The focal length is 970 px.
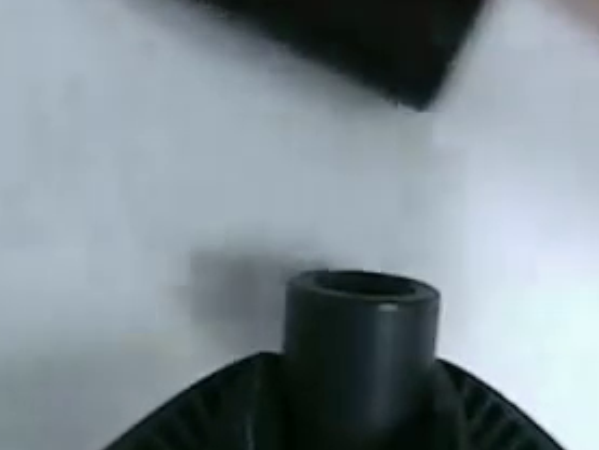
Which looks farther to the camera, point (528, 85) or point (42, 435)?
point (42, 435)

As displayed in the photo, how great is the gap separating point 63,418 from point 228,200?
4.1 centimetres

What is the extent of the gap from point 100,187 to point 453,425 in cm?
5.5

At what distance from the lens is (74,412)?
0.141 meters

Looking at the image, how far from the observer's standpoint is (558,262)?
0.128 m

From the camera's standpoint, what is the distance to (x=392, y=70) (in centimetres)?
10.8

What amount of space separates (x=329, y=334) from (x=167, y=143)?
0.035 metres

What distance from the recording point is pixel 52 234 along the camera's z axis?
5.27 inches

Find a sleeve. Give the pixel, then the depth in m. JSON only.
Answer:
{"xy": [357, 425], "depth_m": 0.115}

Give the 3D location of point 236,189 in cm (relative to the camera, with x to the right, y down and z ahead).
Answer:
(-0.8, -0.5, 13.0)

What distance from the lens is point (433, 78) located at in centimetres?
10.9

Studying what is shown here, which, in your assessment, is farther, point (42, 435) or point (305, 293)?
point (42, 435)

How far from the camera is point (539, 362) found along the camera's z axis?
13.2cm

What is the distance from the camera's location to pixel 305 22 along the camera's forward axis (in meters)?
0.107

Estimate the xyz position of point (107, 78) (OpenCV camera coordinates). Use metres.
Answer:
(-0.024, -0.019, 0.127)

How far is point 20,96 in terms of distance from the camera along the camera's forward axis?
0.423 ft
